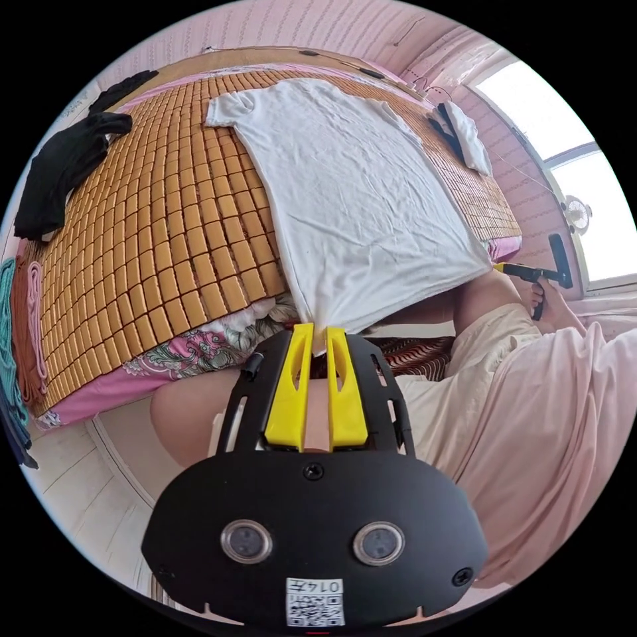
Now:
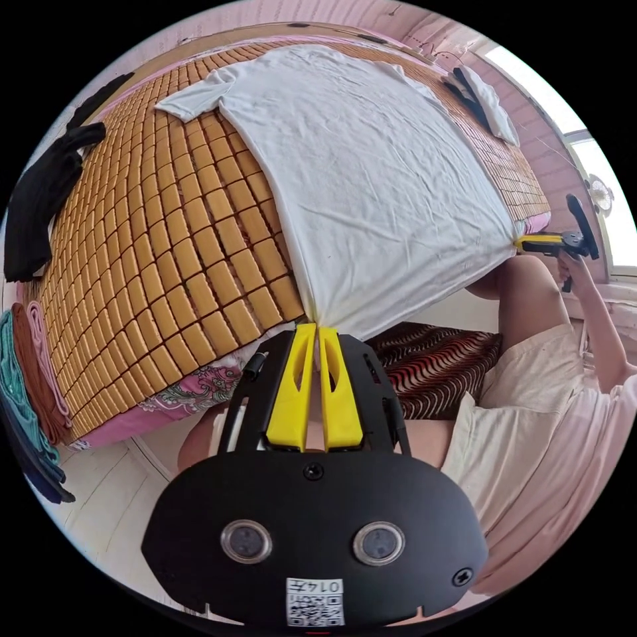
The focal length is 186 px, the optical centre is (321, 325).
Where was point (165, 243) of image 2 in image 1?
[180, 227]
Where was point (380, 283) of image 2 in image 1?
[346, 275]
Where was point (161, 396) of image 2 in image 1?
[149, 357]
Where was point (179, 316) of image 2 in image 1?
[182, 284]
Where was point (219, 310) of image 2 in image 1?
[216, 282]
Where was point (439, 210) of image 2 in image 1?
[400, 226]
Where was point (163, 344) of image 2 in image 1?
[162, 306]
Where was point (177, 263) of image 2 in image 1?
[188, 243]
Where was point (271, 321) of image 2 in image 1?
[257, 295]
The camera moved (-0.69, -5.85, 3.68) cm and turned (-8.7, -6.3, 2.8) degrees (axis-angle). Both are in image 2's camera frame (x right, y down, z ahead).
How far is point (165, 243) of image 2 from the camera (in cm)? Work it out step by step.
Match in image 1: (180, 227)
Lens distortion: too large to triangulate
Depth: about 13.9 cm
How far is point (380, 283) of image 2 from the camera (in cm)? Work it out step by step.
Match in image 1: (346, 275)
Lens distortion: small
Corrected for the turn = (346, 275) rotated by (8.7, 6.3, -2.8) degrees = (366, 240)
Parallax in y = 240 - 283 = -43 px
Pixels from centre = 240 - 325 = -85 px
Depth = (focal length * move down - pixels from centre * move ahead) / parallax = (186 * (-5.85) - (-85) * 3.68) / (-43) = (-1088.1 - (-312.8)) / (-43) = -775.3 / (-43) = 18.0 cm
